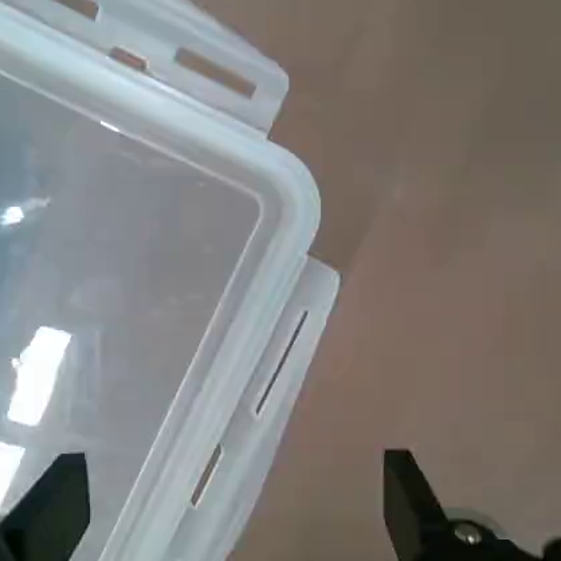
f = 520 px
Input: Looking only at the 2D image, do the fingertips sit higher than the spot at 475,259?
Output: no
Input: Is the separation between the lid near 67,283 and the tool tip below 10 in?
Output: yes
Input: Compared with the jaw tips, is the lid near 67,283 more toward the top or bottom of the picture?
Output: top
